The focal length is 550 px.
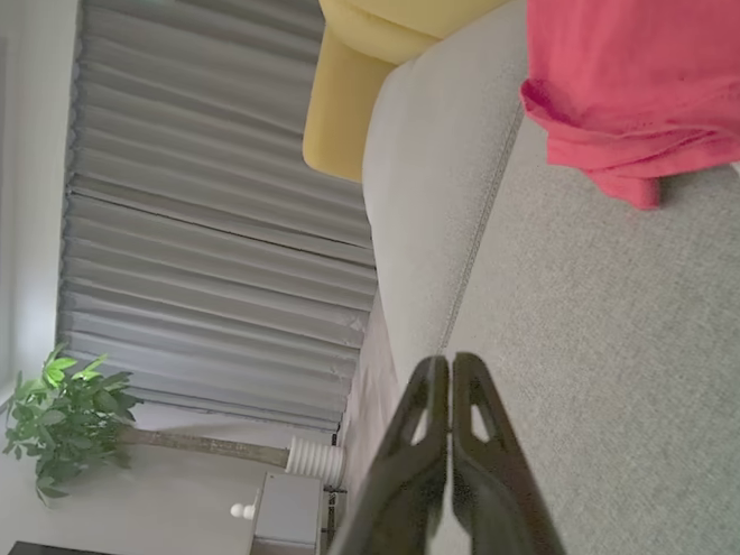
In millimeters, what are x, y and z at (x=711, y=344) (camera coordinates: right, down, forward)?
(102, 20, 153)

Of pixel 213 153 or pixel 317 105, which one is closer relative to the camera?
pixel 317 105

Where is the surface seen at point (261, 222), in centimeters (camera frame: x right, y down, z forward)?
(-71.5, -36.2, 391.2)

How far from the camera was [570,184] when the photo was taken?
0.269 metres

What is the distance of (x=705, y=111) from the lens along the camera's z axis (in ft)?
0.471

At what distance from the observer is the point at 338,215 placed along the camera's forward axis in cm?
390.6

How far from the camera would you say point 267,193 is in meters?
3.852

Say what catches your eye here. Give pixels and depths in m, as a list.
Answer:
- potted plant (68, 419): 3.253 m

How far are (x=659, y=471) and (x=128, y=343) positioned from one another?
438.3cm

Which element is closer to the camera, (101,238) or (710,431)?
(710,431)

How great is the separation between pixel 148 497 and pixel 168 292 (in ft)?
4.513

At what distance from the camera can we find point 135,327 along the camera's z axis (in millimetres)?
4111

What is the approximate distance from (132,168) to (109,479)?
1931 millimetres

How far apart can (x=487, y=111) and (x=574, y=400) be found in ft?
1.526

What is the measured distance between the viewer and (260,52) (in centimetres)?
361.1

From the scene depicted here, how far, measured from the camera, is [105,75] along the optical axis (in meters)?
3.634

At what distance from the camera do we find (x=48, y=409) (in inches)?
126.75

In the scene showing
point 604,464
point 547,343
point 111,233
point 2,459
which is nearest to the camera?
point 604,464
